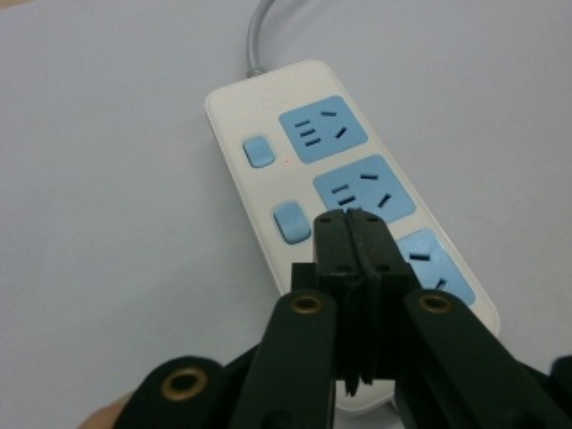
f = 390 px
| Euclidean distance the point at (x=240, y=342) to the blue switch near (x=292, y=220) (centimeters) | 6 |
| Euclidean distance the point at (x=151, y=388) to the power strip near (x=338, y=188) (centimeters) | 13 |
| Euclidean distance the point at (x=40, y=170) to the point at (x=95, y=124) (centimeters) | 4 |
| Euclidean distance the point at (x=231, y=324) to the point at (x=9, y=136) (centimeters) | 19 |
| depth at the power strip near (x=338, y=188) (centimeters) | 17 |
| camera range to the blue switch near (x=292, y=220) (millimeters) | 162 |
